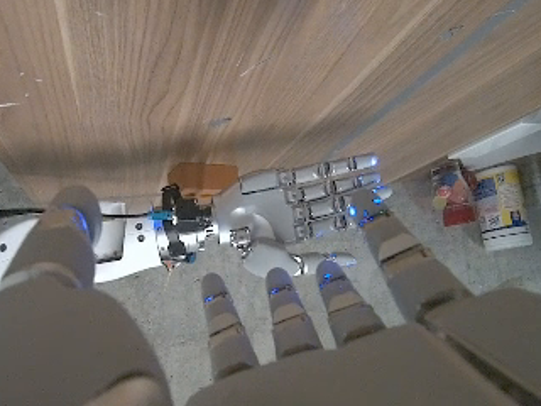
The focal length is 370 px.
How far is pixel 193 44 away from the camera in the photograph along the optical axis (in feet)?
1.031

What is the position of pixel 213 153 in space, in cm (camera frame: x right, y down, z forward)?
(-8.3, -6.2, 53.2)

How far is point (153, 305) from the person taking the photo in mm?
829

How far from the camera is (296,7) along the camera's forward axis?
12.09 inches

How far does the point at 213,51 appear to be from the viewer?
32.9 centimetres

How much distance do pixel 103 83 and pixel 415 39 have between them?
28.1 cm

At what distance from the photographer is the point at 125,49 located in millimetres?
299

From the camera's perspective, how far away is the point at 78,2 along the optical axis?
0.810ft

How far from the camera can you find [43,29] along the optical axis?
0.257m

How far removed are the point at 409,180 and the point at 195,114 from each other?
0.902m

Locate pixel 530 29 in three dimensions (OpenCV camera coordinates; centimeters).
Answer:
(22.8, -14.0, 41.6)

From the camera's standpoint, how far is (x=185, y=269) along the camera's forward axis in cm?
88.2

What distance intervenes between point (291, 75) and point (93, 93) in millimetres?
191

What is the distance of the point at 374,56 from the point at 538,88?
0.277 meters

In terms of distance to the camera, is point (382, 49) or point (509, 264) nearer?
point (382, 49)

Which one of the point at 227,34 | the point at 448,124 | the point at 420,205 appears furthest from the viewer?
the point at 420,205

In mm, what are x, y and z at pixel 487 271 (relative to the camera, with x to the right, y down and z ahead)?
(614, 195, 1218)

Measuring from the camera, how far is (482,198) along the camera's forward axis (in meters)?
1.196

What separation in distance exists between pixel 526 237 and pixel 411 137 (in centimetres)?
73.8

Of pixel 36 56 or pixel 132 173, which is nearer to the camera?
pixel 36 56

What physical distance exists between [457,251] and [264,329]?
2.046ft

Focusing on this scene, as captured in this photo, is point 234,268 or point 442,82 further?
point 234,268

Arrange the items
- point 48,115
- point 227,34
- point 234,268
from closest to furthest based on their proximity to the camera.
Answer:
point 227,34 < point 48,115 < point 234,268
